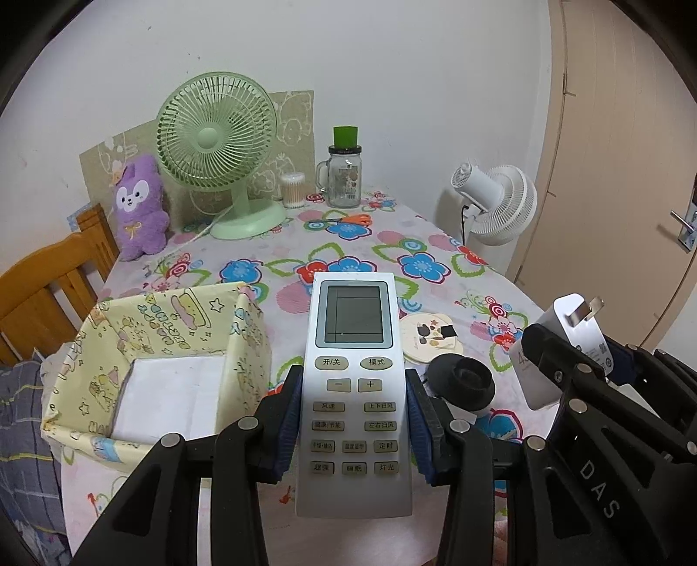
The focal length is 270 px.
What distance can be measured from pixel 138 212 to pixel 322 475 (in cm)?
58.3

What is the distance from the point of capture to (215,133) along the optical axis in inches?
12.00

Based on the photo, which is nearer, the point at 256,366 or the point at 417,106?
the point at 256,366

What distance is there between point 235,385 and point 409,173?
0.79 meters

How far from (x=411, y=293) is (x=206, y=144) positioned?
38.1 centimetres

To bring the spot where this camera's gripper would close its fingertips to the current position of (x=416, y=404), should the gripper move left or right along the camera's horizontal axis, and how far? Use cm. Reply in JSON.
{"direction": "right", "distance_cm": 2.5}

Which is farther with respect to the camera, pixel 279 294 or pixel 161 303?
pixel 279 294

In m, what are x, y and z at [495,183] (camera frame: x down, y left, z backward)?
(-0.371, -0.445, -0.677)

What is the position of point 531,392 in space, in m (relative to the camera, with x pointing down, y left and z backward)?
(0.049, -0.100, -0.118)

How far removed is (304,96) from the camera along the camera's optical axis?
0.49 m

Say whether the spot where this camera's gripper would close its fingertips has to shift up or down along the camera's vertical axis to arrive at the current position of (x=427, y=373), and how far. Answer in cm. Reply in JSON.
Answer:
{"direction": "down", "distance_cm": 3.2}

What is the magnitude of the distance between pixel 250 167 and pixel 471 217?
2.171ft

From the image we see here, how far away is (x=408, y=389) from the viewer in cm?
10.4

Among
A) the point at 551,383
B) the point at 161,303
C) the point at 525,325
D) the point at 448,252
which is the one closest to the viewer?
the point at 551,383

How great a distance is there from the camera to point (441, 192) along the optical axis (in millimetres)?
838

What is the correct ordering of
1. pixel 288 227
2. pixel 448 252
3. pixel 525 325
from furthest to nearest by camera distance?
1. pixel 288 227
2. pixel 448 252
3. pixel 525 325

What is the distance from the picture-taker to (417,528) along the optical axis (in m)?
0.15

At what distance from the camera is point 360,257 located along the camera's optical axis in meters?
0.42

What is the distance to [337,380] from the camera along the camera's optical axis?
10.7 cm

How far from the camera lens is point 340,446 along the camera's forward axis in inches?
3.57

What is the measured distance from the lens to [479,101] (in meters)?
0.64

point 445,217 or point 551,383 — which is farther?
point 445,217

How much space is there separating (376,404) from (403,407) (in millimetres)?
11

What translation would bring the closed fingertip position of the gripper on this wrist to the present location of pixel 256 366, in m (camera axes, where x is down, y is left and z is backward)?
(0.016, 0.077, -0.075)

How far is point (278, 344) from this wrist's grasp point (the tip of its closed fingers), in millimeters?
180

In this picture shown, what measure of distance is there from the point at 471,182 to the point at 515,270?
0.82m

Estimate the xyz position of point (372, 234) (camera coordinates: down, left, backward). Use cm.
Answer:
(-13.0, -3.9, -48.4)
